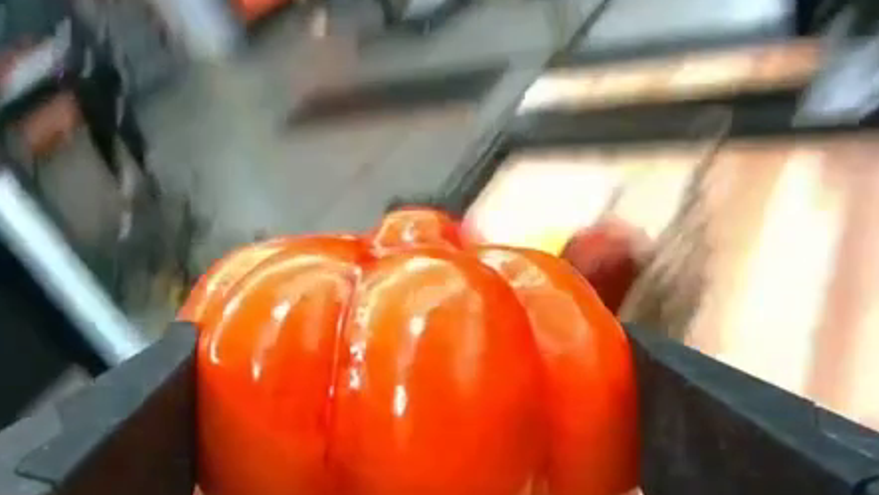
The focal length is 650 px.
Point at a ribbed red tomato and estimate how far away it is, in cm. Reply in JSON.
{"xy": [418, 392], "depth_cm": 8.0}
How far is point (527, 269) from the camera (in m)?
0.101
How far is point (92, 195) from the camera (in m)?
3.674
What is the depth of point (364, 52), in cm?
471.7
